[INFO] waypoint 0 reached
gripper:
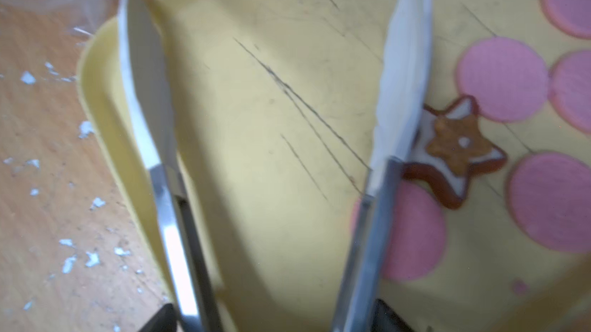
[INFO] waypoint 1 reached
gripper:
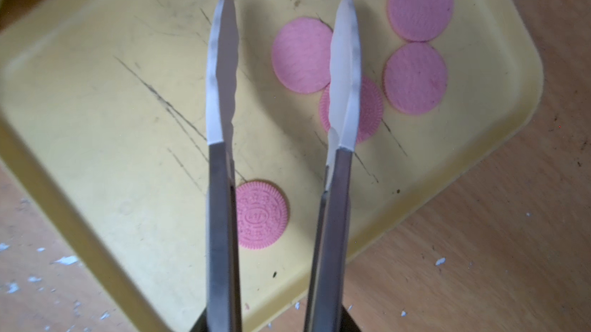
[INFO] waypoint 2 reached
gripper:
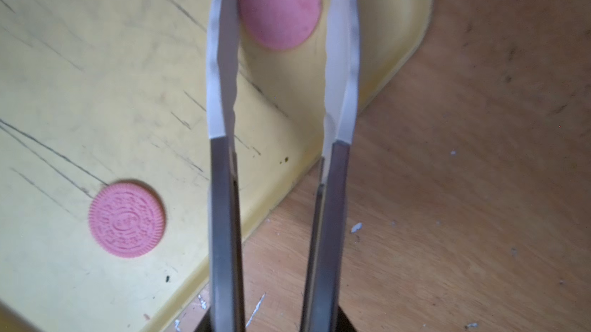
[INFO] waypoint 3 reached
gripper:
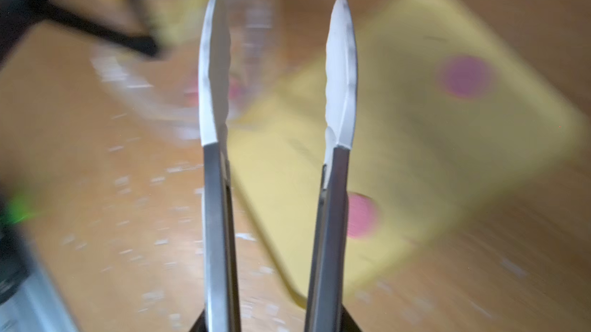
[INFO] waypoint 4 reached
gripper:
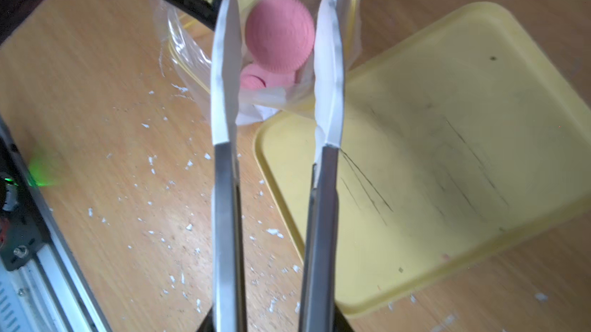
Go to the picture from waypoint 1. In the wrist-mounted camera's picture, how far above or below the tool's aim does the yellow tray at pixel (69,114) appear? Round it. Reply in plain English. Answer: Nudge it 0.05 m up.
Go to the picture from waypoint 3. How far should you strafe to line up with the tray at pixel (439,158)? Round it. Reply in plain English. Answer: For the tray at pixel (439,158): 0.17 m right.
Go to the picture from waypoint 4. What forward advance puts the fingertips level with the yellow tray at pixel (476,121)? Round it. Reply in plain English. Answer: Close to 0.19 m.
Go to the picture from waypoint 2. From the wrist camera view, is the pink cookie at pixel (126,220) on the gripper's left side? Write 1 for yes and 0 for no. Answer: 1
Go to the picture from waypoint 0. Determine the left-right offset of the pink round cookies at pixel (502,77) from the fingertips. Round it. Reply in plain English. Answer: Roughly 0.12 m right.
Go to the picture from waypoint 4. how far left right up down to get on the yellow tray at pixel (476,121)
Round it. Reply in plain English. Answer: Approximately 0.22 m right and 0.03 m up.
